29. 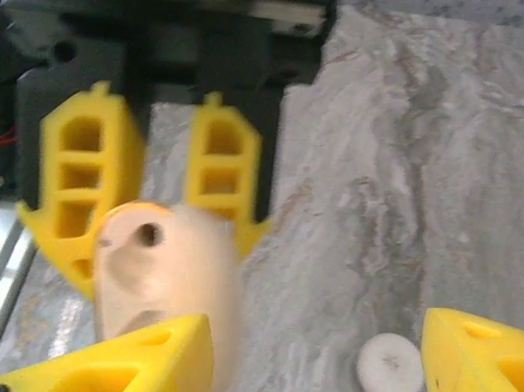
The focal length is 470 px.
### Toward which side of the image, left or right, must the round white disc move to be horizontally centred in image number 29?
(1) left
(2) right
1

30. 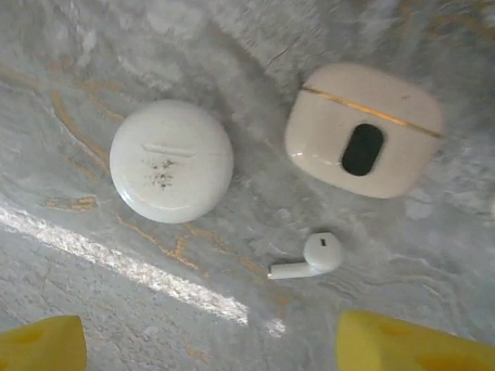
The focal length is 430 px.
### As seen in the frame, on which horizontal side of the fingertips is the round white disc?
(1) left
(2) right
1

